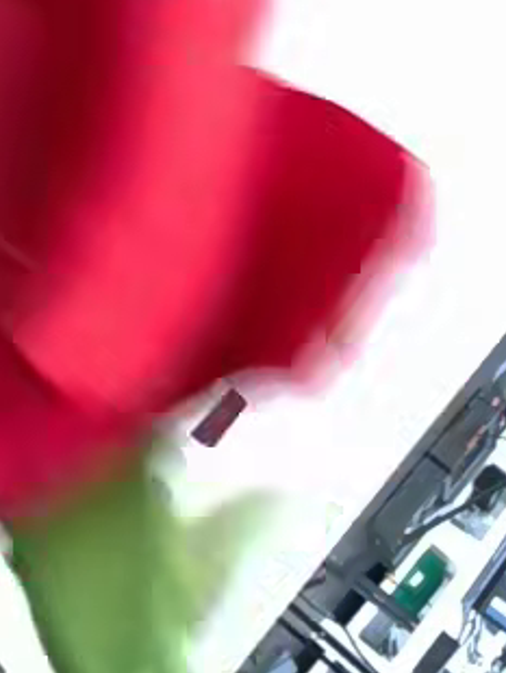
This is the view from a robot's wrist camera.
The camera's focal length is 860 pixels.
**Question:** Estimate depth: the surface at (409, 496).
**Answer:** 3.98 m

**Question:** is the surface at (478, 452) closer than 3 m to the camera
**Answer:** No

**Question:** camera distance: the surface at (476, 587) less than the surface at (452, 459)?
**Answer:** Yes

**Question:** If you stretched a string from the surface at (452, 459) straight to the surface at (476, 587), how long would it be?
**Answer:** 1.99 m

